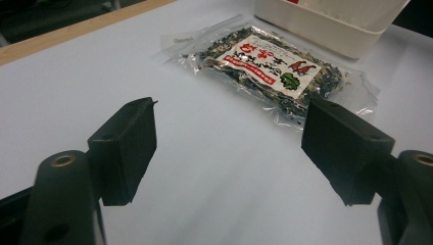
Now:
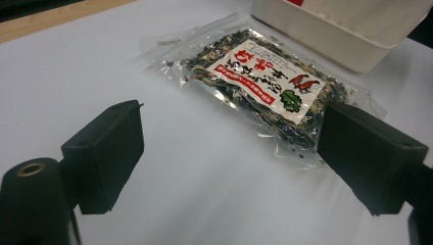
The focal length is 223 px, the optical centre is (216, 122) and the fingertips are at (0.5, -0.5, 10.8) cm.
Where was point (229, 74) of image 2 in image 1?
[235, 62]
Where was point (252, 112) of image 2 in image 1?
[256, 91]
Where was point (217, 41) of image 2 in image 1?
[224, 37]
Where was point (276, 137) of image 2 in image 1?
[277, 109]
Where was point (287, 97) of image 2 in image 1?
[286, 78]
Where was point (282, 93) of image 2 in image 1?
[282, 75]
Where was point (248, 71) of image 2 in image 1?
[252, 60]
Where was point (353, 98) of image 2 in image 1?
[347, 79]
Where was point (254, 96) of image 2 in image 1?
[257, 78]
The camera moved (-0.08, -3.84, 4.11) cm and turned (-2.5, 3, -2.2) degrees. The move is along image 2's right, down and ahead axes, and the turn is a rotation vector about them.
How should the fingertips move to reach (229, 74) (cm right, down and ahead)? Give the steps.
Same point in image 1: (235, 62)
Lens distortion: small
Without the rotation = (235, 62) rotated by (2.5, -3, 2.2) degrees = (226, 52)
Disparity in y = 52 - 74 = -22 px
Pixels from centre = 52 - 122 = -70 px
Depth = (focal length · move down - pixels from centre · move ahead) / disparity = (223 · (-3.84) - (-70) · 4.11) / (-22) = (-856.32 - (-287.7)) / (-22) = -568.62 / (-22) = 25.8 cm
Right of the camera = (x - centre x) · depth / focal length = (229 - 216) · 25.8 / 223 = 1.5 cm
Down from the camera = (y - centre y) · depth / focal length = (74 - 122) · 25.8 / 223 = -5.6 cm
From the fingertips = (right, down, depth) - fingertips = (1.5, -5.6, 25.8) - (0.5, -0.5, 10.8) = (1.0, -5.1, 15.0) cm
Would the fingertips close on that exact spot? no
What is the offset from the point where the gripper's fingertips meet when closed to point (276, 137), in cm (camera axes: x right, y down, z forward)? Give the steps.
Same point in image 1: (277, 109)
Lens distortion: small
Without the rotation = (277, 109) rotated by (2.5, -3, 2.2) degrees = (265, 102)
Disparity in y = 102 - 137 = -35 px
Pixels from centre = 102 - 122 = -20 px
Depth = (focal length · move down - pixels from centre · move ahead) / disparity = (223 · (-3.84) - (-20) · 4.11) / (-35) = (-856.32 - (-82.2)) / (-35) = -774.12 / (-35) = 22.1 cm
Right of the camera = (x - centre x) · depth / focal length = (276 - 216) · 22.1 / 223 = 5.9 cm
Down from the camera = (y - centre y) · depth / focal length = (137 - 122) · 22.1 / 223 = 1.5 cm
From the fingertips = (right, down, depth) - fingertips = (5.9, 1.5, 22.1) - (0.5, -0.5, 10.8) = (5.4, 2.0, 11.3) cm
Would the fingertips close on that exact spot? no
